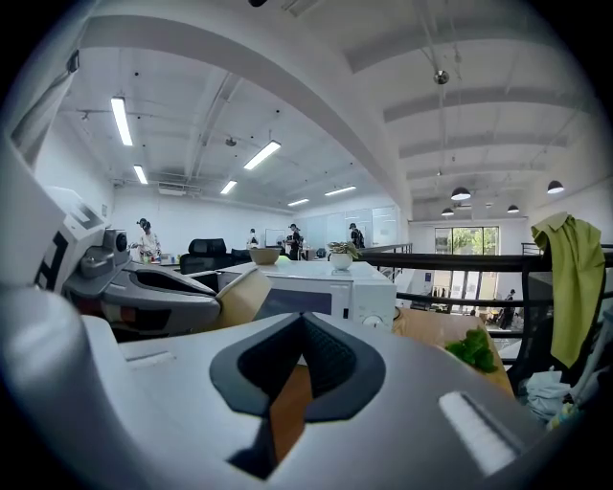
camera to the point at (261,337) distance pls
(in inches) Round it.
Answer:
3in
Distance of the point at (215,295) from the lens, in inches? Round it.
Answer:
5in
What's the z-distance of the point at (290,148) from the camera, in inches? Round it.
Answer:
134in
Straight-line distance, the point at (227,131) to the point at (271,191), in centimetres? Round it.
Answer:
335cm
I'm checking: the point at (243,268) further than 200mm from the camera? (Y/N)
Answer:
Y
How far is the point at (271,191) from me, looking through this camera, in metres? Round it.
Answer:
5.84m
